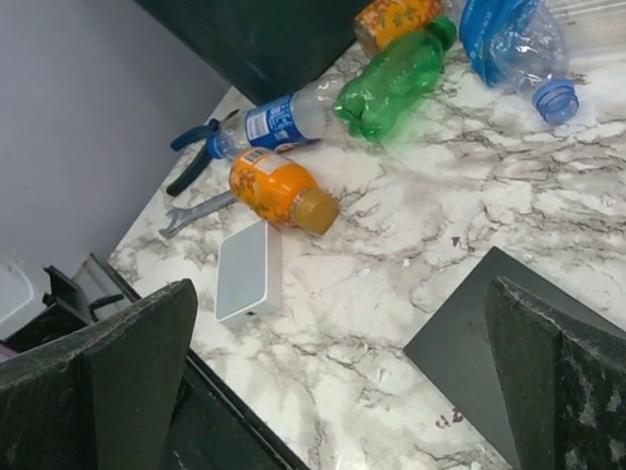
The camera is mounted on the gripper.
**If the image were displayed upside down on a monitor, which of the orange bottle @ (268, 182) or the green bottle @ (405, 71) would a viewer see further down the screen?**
the green bottle

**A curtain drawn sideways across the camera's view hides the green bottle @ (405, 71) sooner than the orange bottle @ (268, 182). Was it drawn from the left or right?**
right

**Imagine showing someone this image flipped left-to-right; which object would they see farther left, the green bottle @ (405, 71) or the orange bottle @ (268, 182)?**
the green bottle

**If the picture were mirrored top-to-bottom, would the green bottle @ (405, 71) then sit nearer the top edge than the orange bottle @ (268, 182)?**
no

